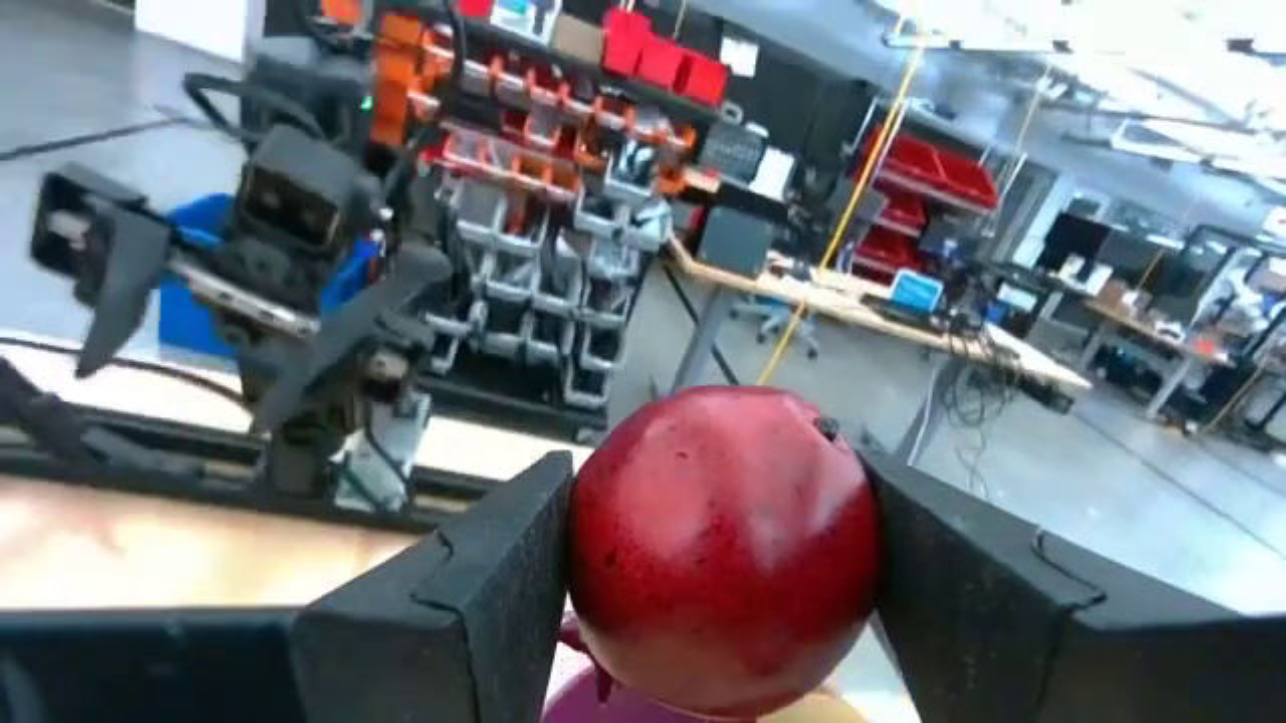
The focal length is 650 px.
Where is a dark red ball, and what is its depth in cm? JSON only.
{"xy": [724, 553], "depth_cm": 8.5}
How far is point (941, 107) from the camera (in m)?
4.970
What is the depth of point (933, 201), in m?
4.956
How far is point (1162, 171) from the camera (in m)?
4.895
